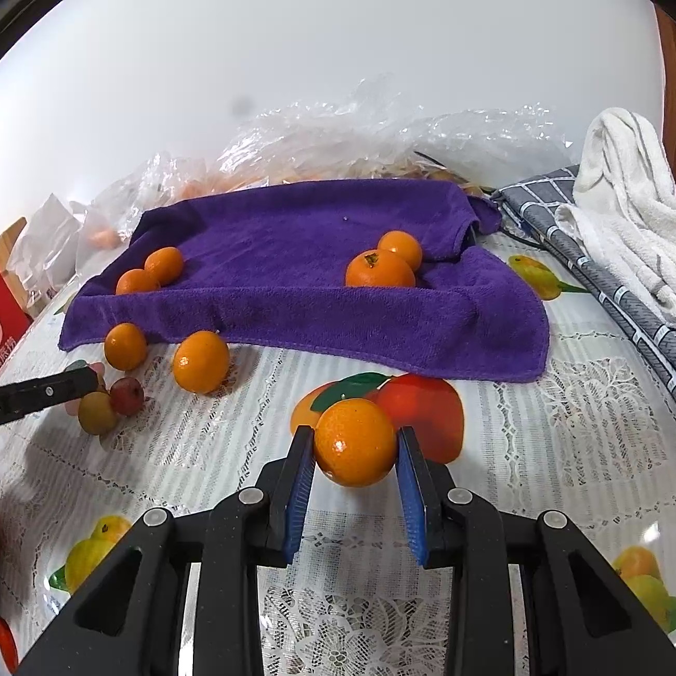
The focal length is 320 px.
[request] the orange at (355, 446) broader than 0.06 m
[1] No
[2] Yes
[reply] 1
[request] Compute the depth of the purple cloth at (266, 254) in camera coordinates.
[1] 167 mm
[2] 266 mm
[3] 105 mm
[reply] 2
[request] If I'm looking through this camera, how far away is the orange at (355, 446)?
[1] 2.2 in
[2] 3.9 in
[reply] 2
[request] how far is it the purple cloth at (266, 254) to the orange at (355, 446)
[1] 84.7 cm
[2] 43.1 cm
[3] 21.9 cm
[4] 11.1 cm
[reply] 3
